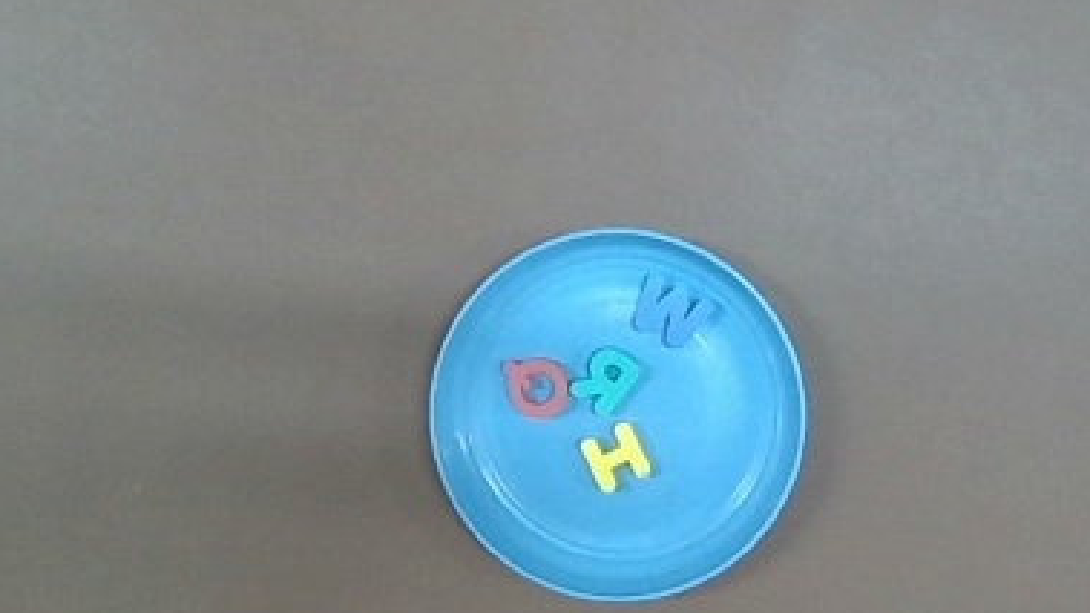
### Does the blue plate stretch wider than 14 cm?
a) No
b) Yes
b) Yes

